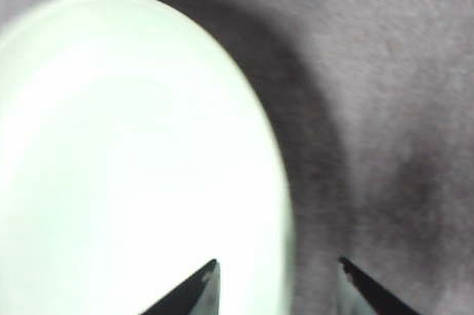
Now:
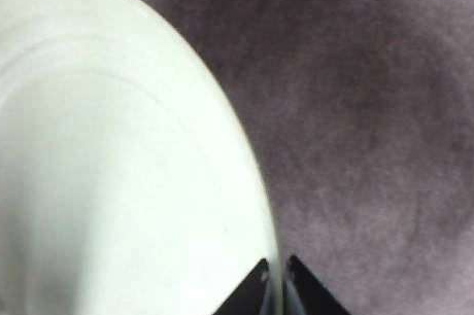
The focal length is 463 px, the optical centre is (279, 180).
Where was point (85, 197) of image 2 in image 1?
out of view
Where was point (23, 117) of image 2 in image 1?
out of view
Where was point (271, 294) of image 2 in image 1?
on the gripper
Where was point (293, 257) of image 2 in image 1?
on the gripper
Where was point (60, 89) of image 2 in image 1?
out of view
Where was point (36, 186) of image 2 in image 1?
out of view
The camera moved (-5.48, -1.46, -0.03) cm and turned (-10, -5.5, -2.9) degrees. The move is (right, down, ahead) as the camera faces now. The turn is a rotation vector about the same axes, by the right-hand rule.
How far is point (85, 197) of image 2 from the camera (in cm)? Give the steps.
Same point in image 1: out of view, so can't triangulate
Estimated depth ≈ 17.9 cm
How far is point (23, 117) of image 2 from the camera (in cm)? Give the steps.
Same point in image 1: out of view, so can't triangulate
Estimated depth ≈ 18.0 cm
